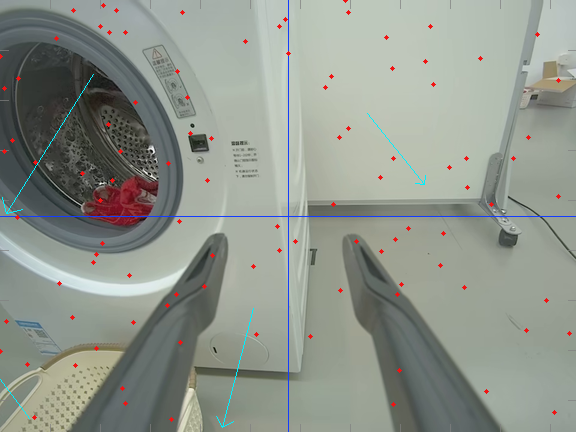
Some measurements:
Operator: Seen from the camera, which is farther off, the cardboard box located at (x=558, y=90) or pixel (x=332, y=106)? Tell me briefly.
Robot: That would be the cardboard box located at (x=558, y=90).
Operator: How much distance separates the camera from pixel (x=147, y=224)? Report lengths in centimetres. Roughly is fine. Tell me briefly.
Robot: 40 cm from the camera.
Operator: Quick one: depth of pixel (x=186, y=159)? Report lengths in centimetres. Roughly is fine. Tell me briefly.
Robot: Around 35 cm.
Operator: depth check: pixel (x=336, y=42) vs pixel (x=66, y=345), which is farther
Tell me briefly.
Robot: It's pixel (x=336, y=42).
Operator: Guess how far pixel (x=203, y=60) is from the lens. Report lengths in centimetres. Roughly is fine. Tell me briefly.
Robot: About 28 cm from the camera.
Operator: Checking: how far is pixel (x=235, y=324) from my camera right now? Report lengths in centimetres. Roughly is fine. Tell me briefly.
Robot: Pixel (x=235, y=324) sits about 47 cm away.
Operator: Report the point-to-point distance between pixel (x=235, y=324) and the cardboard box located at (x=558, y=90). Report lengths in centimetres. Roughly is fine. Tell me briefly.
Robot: Estimated: 282 cm.
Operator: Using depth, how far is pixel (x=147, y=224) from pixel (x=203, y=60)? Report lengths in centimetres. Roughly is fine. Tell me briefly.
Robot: About 23 cm.
